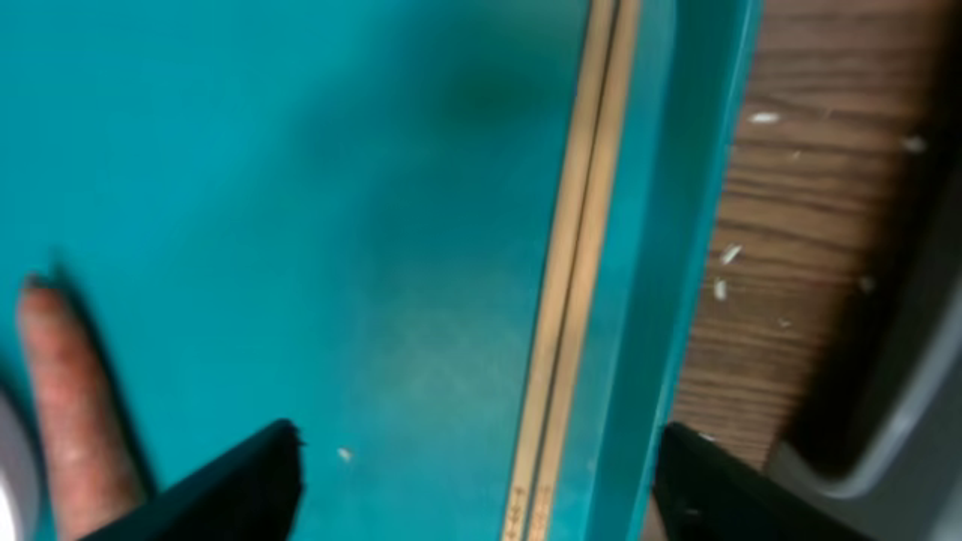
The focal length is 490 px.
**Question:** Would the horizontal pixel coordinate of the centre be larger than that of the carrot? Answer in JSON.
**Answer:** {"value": "yes"}

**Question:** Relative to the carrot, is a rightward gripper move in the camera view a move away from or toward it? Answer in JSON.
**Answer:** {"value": "away from"}

